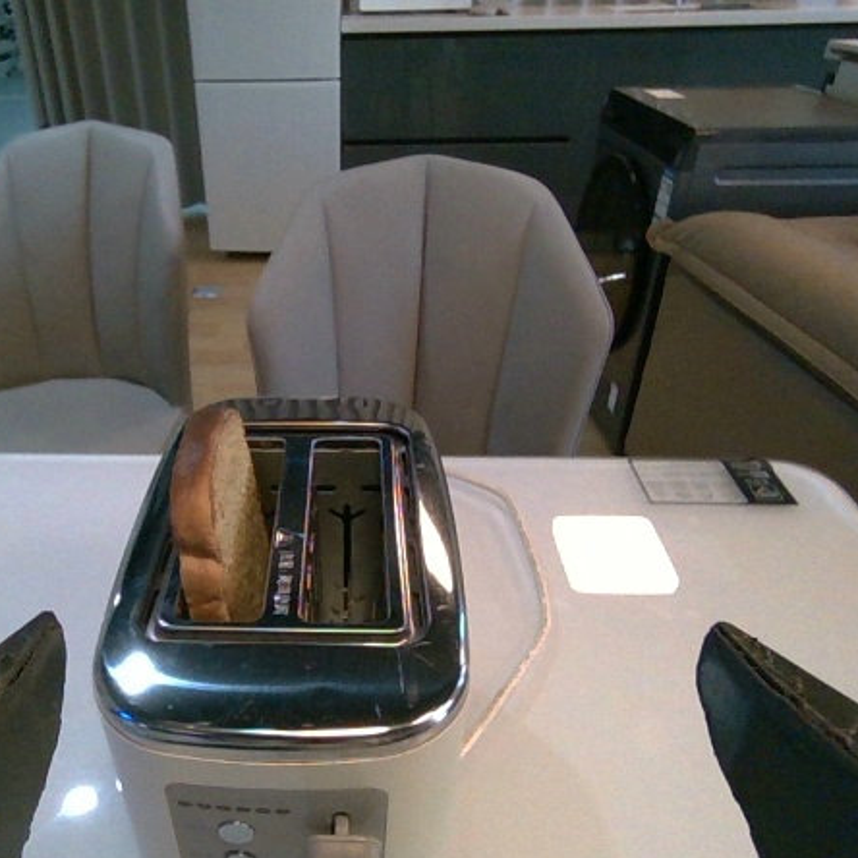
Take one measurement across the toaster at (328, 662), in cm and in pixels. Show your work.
True size ≈ 14.4 cm
Edge pixels: (95, 662), (466, 662)
Apparent size = 466 - 95 = 371 px
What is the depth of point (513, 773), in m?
0.47
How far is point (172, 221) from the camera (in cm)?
131.7
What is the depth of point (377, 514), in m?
0.46
